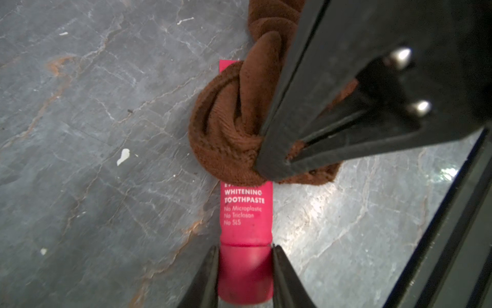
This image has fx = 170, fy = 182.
For the TCP to aim directly at the pink-red toothpaste tube at [246, 213], the required in-plane correction is 0.1 cm to the right and 2.5 cm up.
In image space, the end effector points at the bunched brown cloth at [226, 128] after moving up.
Depth-wise, along the approach, the bunched brown cloth at [226, 128] lies in front of the fingers by 2.0 cm.
